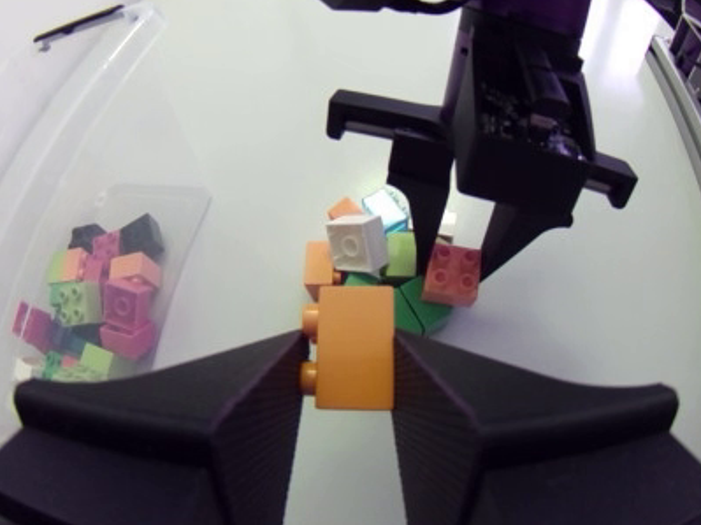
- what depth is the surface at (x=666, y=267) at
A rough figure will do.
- 26 centimeters
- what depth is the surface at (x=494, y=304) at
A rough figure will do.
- 27 centimeters
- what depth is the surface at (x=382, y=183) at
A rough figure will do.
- 32 centimeters
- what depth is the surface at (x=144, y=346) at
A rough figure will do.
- 26 centimeters
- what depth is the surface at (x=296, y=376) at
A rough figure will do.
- 9 centimeters
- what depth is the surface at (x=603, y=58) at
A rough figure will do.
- 37 centimeters
